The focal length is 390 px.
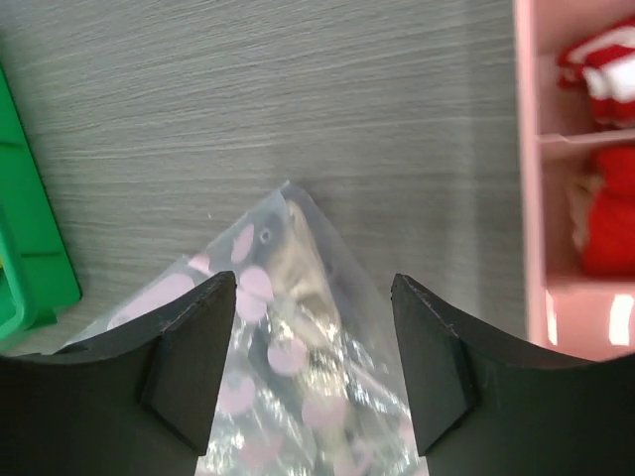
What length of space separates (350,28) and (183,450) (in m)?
0.261

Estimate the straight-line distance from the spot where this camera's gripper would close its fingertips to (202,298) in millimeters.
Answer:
48

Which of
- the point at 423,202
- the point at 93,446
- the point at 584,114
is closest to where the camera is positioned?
the point at 93,446

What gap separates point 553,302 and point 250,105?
0.241m

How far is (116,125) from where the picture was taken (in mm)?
355

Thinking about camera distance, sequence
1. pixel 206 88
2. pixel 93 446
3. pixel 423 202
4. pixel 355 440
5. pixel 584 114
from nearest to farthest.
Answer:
pixel 93 446 → pixel 584 114 → pixel 423 202 → pixel 355 440 → pixel 206 88

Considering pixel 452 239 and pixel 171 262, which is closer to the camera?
pixel 452 239

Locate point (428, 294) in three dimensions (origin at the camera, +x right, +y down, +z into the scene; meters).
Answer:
(0.034, 0.018, 0.121)

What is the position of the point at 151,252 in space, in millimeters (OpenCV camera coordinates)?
(-148, 13, 342)

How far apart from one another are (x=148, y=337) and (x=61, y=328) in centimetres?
39.7

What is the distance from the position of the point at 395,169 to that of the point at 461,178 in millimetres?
41

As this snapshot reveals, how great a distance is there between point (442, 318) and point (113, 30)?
1.304ft

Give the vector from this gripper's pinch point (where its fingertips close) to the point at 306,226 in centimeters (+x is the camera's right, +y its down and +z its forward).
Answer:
(-0.6, -2.6, 12.3)

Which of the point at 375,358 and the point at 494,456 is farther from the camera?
the point at 375,358

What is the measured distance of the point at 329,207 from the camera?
270 millimetres

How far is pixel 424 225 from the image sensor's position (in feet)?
0.801

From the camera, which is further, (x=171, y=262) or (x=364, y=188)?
(x=171, y=262)

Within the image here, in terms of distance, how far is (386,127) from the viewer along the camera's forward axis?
0.828 ft

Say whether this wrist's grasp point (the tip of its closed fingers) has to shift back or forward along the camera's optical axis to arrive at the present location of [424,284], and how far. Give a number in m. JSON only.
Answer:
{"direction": "forward", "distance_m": 0.096}

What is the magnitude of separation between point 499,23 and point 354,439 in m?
0.280

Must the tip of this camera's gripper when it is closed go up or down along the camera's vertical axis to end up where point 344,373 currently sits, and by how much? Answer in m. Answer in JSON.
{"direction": "down", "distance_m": 0.076}

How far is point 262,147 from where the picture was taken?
0.957ft

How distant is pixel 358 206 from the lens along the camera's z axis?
0.262 m

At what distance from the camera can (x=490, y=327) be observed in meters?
0.092

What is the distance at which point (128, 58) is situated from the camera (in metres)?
0.347

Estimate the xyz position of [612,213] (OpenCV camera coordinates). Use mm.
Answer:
(115, -9, 150)

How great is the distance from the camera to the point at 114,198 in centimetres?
35.9
